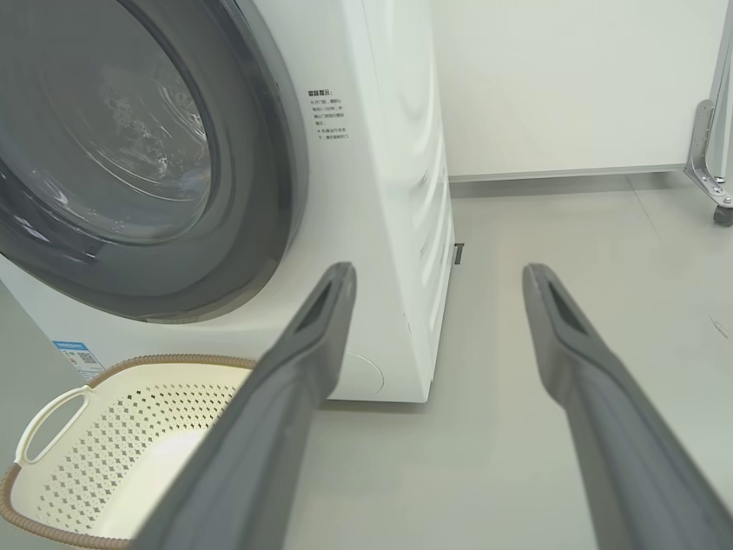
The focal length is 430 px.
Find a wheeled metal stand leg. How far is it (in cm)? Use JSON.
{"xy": [710, 183], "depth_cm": 95.6}
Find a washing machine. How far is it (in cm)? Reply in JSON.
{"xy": [155, 83], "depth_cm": 42.7}
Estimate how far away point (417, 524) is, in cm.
50.9
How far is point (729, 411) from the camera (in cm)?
57.5
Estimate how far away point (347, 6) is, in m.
0.336
